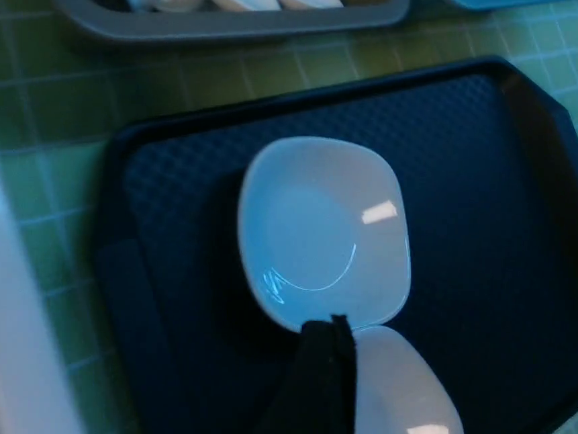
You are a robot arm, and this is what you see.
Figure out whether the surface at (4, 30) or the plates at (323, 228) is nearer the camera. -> The surface at (4, 30) is closer to the camera.
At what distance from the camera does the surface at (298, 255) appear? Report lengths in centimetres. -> It's 40.1 centimetres away.
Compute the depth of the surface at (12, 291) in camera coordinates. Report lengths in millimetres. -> Roughly 182 millimetres.
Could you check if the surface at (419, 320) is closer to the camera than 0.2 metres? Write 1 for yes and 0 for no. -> 0
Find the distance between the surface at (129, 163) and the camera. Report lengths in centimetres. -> Close to 36.1 centimetres.
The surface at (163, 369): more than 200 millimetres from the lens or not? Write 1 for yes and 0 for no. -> 1
